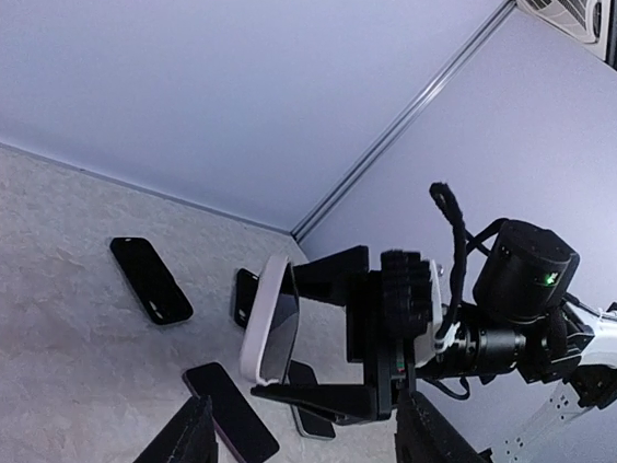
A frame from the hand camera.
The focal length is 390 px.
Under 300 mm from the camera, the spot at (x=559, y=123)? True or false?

false

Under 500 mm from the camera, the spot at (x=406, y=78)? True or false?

false

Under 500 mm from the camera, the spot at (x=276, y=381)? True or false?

true

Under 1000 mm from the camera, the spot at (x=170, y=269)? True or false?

true

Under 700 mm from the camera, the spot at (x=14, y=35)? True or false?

true

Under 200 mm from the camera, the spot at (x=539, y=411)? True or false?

false

